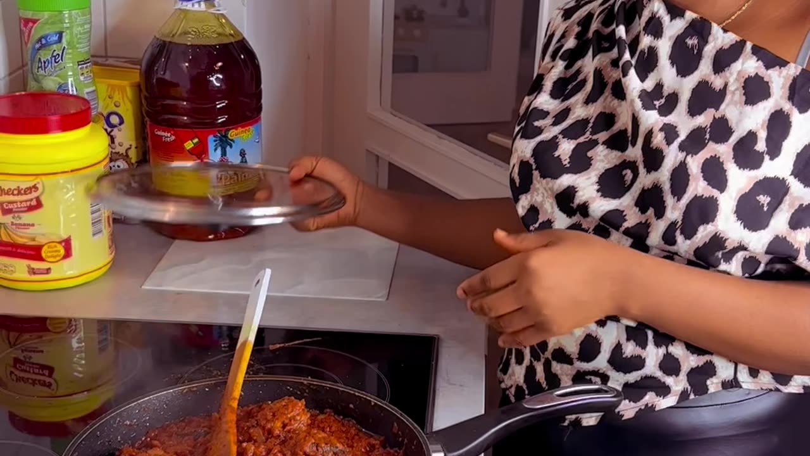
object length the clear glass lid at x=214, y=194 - 25 centimeters
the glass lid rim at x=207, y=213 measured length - 23 centimeters
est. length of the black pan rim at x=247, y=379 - 29 centimeters
